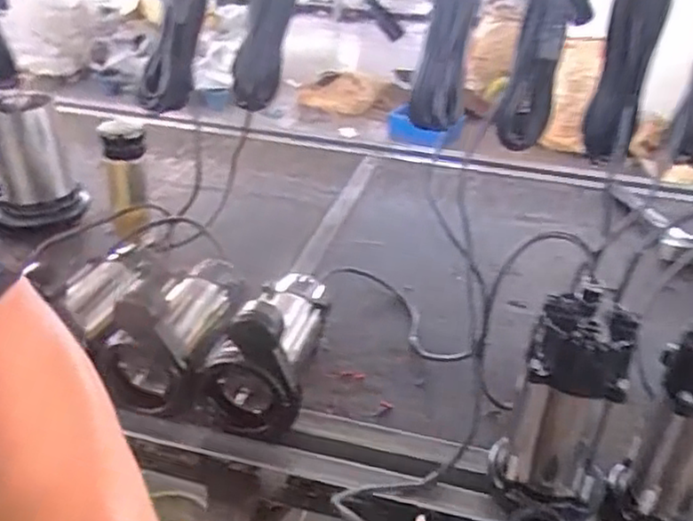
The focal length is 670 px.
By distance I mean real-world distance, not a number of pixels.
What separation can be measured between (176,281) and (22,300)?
1.838 ft

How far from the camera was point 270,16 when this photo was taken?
0.830 metres

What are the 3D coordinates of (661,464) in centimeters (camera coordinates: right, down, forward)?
(29.9, 19.4, 64.0)

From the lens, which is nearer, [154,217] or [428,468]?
[428,468]

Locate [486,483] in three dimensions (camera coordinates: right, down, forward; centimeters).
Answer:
(15.0, 23.8, 71.7)

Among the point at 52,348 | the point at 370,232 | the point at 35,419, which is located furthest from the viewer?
the point at 370,232

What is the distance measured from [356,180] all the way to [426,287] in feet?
1.336

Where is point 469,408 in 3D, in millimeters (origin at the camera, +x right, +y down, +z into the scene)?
(150, 181, 820)

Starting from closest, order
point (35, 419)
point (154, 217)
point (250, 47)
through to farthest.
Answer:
point (35, 419)
point (250, 47)
point (154, 217)

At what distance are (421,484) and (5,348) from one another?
0.520 metres

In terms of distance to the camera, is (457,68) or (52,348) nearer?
(52,348)

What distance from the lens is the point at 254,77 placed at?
2.953 feet

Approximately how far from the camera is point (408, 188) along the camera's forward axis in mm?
1405

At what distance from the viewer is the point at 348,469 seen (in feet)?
2.430

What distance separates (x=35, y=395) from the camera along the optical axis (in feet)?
0.992

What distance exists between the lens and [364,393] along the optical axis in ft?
2.803

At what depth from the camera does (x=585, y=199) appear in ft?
4.626

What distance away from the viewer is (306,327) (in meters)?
0.868

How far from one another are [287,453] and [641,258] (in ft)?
2.492

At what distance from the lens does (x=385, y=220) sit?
1.267m

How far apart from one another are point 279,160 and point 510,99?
2.628 ft

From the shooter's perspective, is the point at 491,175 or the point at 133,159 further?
the point at 491,175

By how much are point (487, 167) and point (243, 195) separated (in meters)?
0.542
